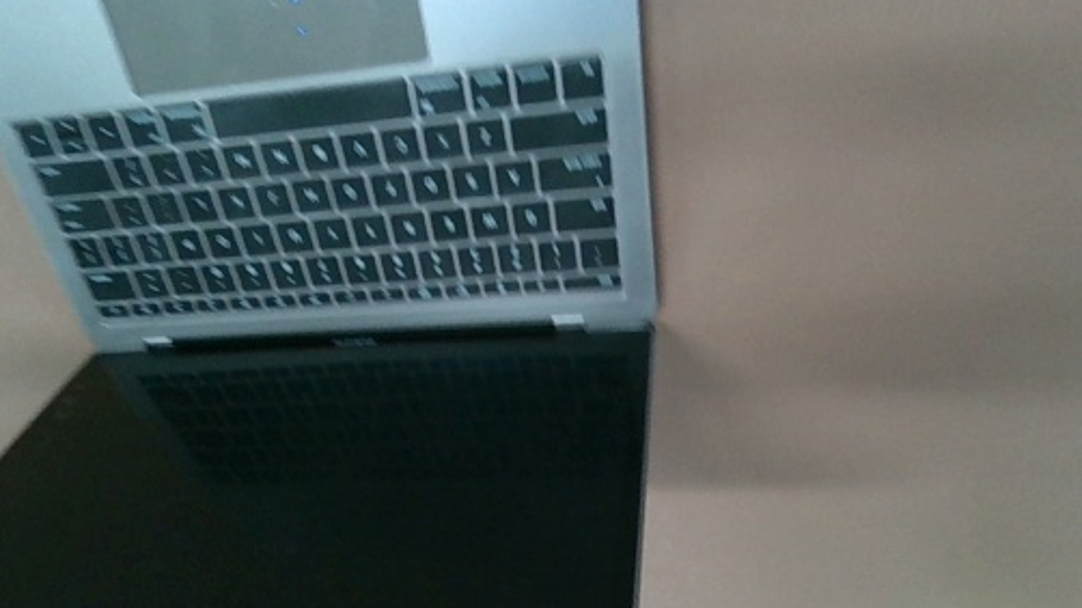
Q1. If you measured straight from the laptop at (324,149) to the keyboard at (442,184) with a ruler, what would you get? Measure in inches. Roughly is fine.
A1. Roughly 2 inches

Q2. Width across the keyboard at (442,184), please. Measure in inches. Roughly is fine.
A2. Roughly 4 inches

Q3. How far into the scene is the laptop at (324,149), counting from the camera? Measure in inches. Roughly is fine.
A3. Roughly 14 inches

